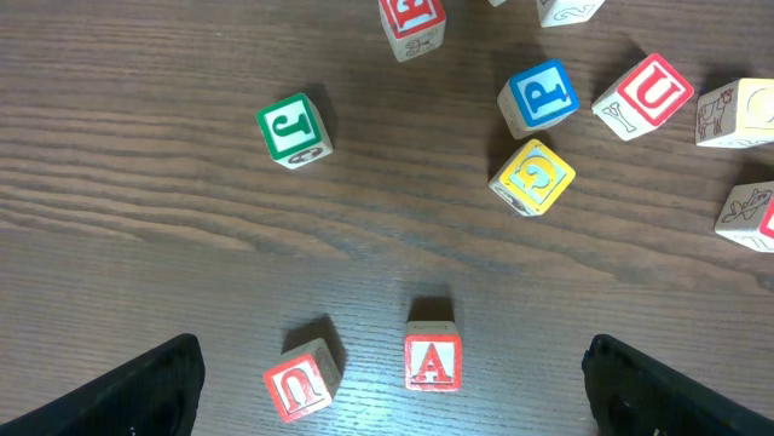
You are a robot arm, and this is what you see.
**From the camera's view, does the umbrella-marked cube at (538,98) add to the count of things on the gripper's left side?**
no

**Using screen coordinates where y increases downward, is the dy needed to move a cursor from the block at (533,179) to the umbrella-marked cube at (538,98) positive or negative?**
negative

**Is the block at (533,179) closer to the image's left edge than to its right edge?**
no

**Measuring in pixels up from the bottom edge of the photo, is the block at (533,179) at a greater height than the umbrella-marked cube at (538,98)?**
no

